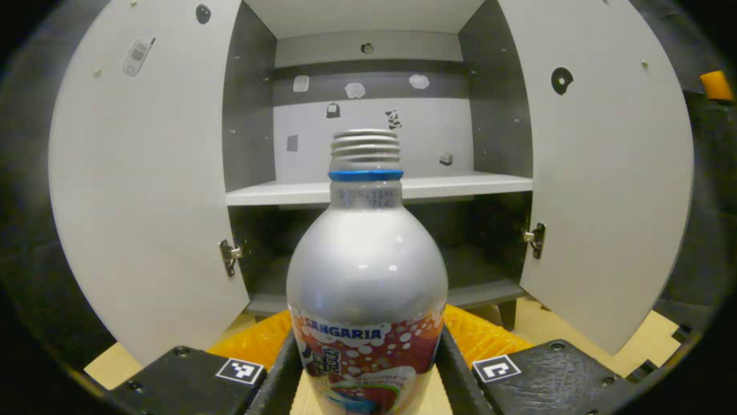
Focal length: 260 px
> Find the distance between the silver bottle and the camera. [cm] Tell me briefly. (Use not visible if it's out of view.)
The silver bottle lies at roughly 7.5 cm from the camera.
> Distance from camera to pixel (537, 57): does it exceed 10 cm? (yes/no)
yes
